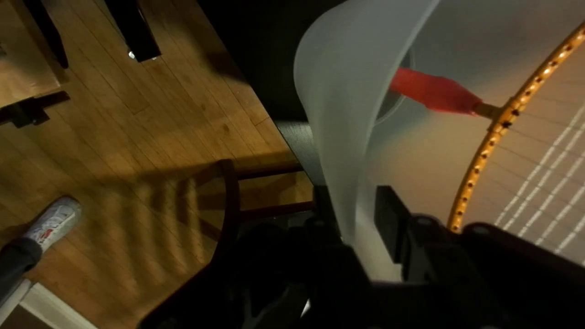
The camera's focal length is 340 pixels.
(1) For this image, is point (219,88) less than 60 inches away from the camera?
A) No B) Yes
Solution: B
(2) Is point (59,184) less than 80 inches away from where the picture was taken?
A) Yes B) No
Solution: A
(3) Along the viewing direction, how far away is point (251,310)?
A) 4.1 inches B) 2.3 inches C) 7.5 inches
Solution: A
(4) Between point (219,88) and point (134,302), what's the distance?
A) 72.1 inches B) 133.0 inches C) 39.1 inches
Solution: C
